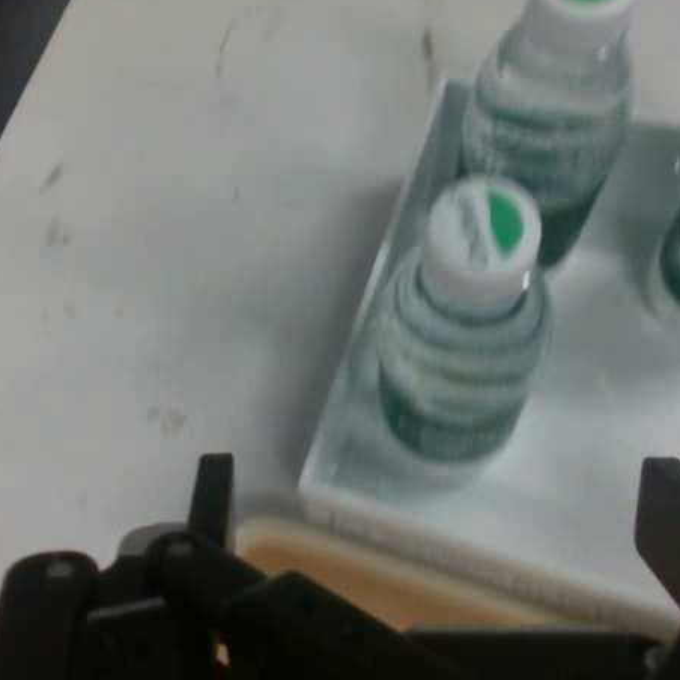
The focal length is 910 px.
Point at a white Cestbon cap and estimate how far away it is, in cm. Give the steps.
Location: (482, 239)
Edge pixels: (469, 309), (493, 177)
Size in the image = √((493 - 469)² + (309 - 177)²) = 134 px
Physical size ≈ 3.9 cm
Distance from the camera = focal length × physical size / size in the image = 910 × 3.9 / 134 = 26.5 cm
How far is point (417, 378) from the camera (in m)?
0.314
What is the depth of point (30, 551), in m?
0.427
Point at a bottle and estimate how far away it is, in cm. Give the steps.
Location: (548, 107)
Edge pixels: (483, 67), (625, 129)
Size in the image = √((625 - 483)² + (129 - 67)²) = 155 px
Physical size ≈ 5.5 cm
Distance from the camera = focal length × physical size / size in the image = 910 × 5.5 / 155 = 32.3 cm
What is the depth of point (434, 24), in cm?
52.2
